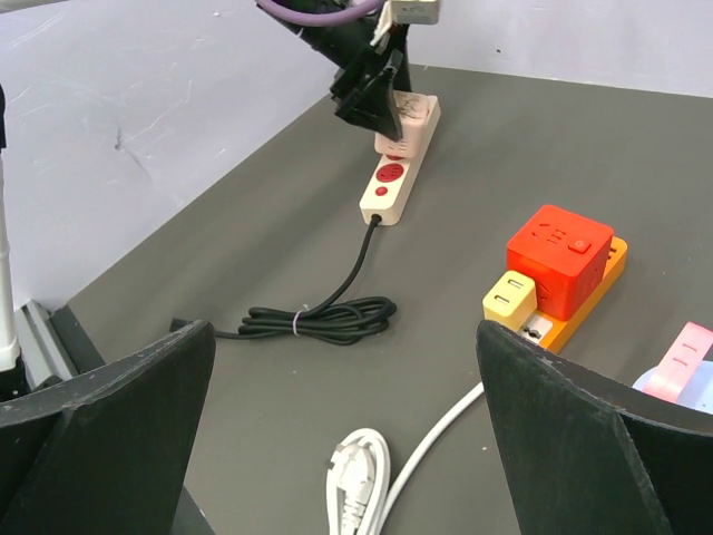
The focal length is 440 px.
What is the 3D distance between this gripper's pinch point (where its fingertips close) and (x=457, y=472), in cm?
24.6

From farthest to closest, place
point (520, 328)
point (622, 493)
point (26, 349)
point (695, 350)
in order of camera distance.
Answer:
point (26, 349), point (520, 328), point (695, 350), point (622, 493)

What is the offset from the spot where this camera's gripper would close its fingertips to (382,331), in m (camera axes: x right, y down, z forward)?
(0.030, 0.040, 0.291)

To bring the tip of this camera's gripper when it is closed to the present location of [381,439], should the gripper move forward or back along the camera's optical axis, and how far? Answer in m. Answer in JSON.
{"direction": "forward", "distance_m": 0.206}

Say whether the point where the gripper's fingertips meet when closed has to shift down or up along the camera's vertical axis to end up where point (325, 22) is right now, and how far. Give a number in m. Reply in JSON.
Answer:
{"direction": "up", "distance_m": 0.254}

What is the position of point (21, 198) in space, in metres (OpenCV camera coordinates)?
(-0.485, -0.105, 0.625)

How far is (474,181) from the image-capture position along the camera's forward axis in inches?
21.57

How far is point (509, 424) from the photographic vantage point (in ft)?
0.393

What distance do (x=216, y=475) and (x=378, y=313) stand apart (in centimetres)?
21.1

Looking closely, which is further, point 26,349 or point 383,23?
point 26,349

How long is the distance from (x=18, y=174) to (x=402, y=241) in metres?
0.552

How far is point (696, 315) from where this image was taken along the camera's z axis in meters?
0.358

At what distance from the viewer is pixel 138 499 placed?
97 millimetres

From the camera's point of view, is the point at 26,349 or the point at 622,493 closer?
the point at 622,493

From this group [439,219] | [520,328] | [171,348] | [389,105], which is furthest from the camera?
[439,219]

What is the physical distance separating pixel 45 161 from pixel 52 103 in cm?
8.3

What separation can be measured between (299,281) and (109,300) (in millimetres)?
300

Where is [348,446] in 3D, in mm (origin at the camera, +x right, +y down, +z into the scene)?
(-6, 138, 343)

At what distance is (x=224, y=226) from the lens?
64.8 centimetres

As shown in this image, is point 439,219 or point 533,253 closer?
point 533,253

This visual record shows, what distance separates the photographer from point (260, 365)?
0.462 metres

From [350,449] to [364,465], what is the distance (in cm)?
1.7

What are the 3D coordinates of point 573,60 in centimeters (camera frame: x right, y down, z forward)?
(30.2, -29.3, 60.2)

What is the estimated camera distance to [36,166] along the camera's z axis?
2.040 feet

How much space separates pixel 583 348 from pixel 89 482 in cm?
37.9

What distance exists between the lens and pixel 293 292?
1.692 ft

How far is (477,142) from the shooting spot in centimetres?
59.6
